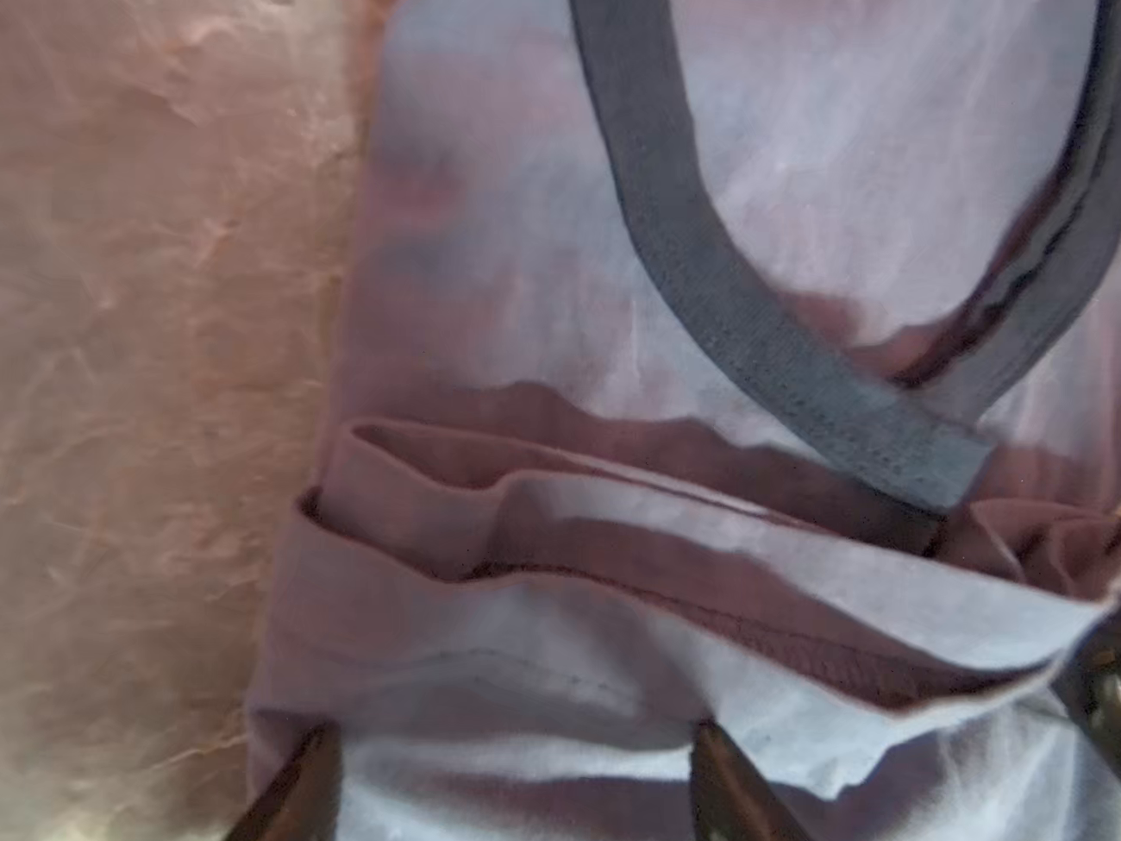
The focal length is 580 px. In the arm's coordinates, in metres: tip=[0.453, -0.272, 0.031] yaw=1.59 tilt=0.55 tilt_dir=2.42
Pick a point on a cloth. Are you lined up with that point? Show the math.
Cloth: at (576, 563)
Where the gripper would land: (500, 745)
Gap right in the picture: about 0.015 m
Gap up in the picture: about 0.028 m
Picture right, in the arm's axes = (cos(yaw), sin(yaw)) = (cos(1.59), sin(1.59)) = (-0.019, 1.000)
Picture up, in the arm's axes = (-sin(yaw), cos(yaw)) = (-1.000, -0.019)
Move = gap right * picture right + gap up * picture up = 0.015 * (-0.019, 1.000) + 0.028 * (-1.000, -0.019) = (-0.028, 0.014) m
New position = tip + move = (0.453, -0.272) + (-0.028, 0.014) = (0.425, -0.258) m
Length of the move = sqrt((-0.028)^2 + 0.014^2) = 0.031 m
Lined up (within 0.02 m)? 0.031 >= 0.02, so no
